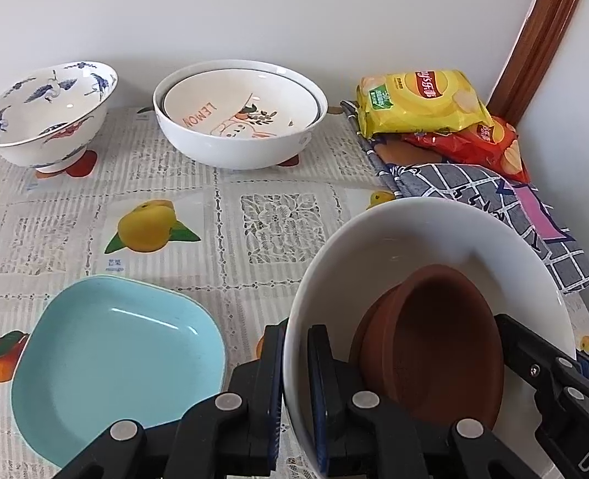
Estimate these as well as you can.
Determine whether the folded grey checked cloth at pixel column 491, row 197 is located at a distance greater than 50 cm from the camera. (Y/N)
N

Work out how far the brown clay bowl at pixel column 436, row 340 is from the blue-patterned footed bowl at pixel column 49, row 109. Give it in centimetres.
around 48.8 cm

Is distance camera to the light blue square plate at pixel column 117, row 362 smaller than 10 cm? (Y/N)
N

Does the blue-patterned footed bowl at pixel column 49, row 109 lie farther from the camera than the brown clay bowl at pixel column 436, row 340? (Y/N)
Y

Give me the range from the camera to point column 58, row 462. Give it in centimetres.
around 13.2 cm

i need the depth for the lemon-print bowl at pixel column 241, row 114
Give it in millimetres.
around 416 mm

